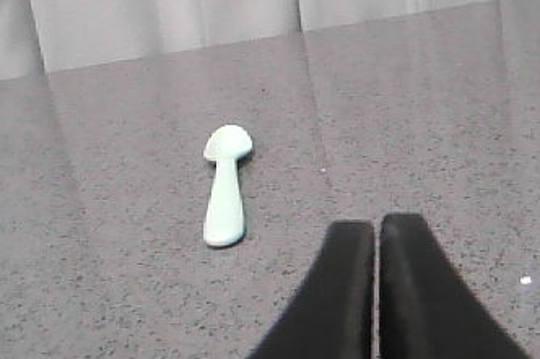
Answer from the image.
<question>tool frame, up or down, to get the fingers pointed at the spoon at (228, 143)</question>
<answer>down</answer>
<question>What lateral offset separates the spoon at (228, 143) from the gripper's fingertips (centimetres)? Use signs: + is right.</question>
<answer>-9.2</answer>
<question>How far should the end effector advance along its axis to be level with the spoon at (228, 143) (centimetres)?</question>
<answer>39.6</answer>
